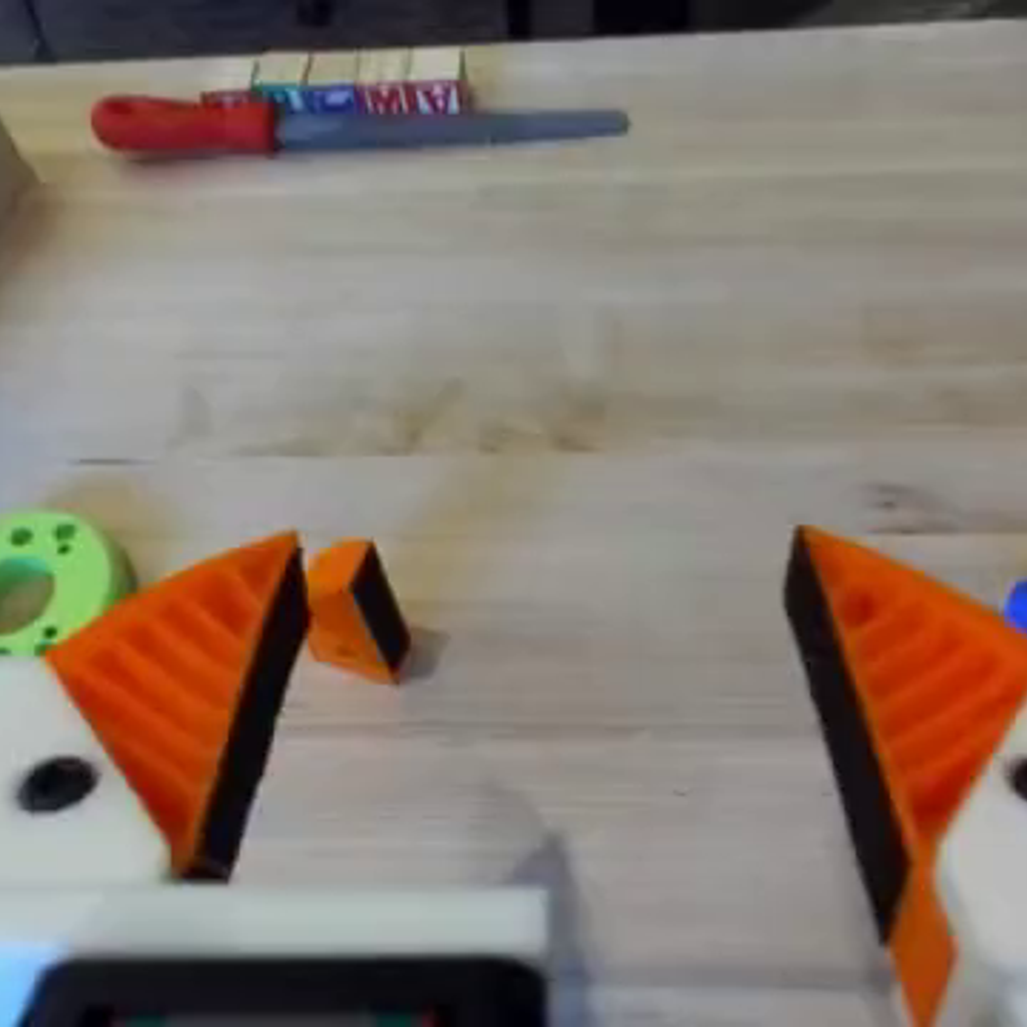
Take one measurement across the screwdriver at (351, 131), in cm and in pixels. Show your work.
Physical size ≈ 28.0 cm
Opposite edges: (92, 124), (582, 138)
Apparent size = sqrt((582 - 92)^2 + (138 - 124)^2) = 490 px
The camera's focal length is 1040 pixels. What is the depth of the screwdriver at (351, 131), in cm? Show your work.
Distance = focal length * physical size / apparent size = 1040 * 28.0 / 490 = 59.4 cm
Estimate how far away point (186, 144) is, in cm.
60.1
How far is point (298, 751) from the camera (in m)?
0.416
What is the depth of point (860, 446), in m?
0.473
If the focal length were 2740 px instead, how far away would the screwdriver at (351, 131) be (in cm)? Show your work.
Distance = focal length * physical size / apparent size = 2740 * 28.0 / 490 = 156.6 cm
